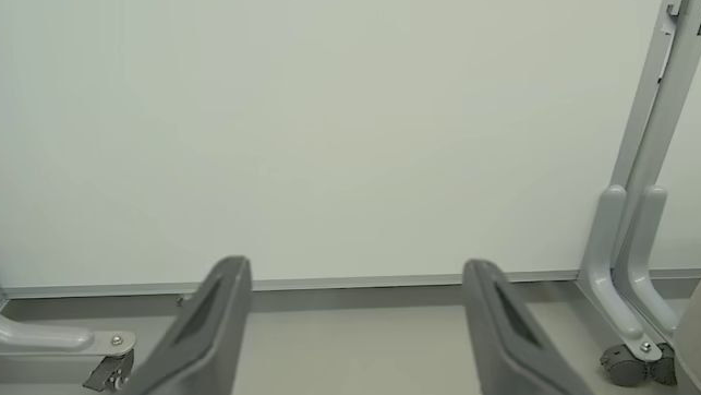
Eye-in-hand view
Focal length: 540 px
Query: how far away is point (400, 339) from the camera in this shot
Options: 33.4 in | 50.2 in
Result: 33.4 in
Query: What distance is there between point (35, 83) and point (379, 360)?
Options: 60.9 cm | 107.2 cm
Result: 60.9 cm
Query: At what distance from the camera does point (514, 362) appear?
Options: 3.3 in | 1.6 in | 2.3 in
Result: 3.3 in
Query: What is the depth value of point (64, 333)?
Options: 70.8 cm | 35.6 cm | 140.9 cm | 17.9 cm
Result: 70.8 cm
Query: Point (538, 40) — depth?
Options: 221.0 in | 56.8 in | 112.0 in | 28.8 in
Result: 28.8 in
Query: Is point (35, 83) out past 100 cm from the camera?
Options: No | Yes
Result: No
